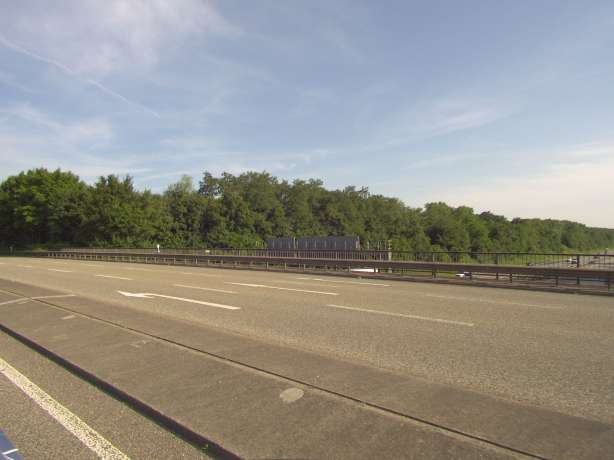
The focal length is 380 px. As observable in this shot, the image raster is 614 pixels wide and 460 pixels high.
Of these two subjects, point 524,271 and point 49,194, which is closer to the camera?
point 524,271

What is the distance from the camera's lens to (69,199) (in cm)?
5029

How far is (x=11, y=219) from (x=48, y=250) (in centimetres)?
1326

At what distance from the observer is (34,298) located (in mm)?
8433

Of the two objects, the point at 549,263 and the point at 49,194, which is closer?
the point at 549,263

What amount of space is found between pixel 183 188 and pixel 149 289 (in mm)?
54970

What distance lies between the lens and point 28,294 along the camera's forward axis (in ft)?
29.2

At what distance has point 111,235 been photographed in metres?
43.5

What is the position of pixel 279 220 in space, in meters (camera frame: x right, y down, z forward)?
(-4.60, -1.46, 62.49)

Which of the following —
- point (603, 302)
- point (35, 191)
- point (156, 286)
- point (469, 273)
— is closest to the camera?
point (603, 302)

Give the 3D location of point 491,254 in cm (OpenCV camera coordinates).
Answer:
(706, 91, 1523)

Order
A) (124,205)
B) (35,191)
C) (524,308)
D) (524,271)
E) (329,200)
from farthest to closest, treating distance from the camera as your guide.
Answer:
(329,200), (35,191), (124,205), (524,271), (524,308)

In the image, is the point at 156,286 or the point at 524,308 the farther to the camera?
the point at 156,286

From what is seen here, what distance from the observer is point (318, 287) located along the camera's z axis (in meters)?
12.8

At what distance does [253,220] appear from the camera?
5673 centimetres

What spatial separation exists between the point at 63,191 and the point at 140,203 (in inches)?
517

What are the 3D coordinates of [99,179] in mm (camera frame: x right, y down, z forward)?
(-25391, -5946, 45173)

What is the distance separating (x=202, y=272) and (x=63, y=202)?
40.5 meters

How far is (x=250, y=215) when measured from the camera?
59496mm

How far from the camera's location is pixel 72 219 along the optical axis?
49.5 meters

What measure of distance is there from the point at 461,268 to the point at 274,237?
49.3 m

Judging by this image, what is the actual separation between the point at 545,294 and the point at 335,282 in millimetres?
6892

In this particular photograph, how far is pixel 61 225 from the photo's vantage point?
50.3 m
